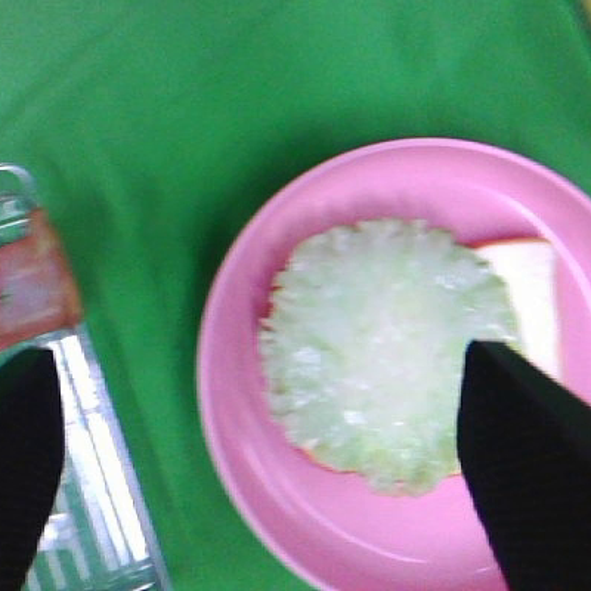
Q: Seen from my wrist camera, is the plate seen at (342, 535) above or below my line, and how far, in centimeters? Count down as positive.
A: +16.8
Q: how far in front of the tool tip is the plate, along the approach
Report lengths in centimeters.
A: 13.8
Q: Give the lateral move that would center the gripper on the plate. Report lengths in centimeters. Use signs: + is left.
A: -3.7
